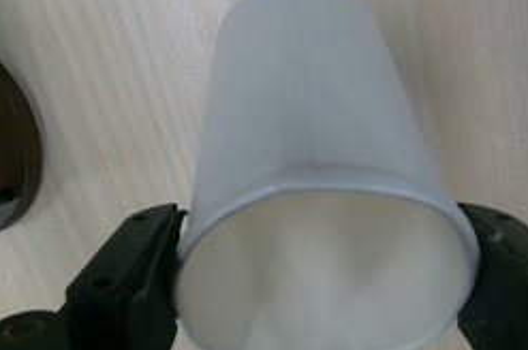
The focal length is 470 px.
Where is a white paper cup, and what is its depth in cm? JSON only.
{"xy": [311, 158], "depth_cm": 6.9}
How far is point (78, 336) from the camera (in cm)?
6.7
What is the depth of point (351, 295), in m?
0.10
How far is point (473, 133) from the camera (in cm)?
18.6
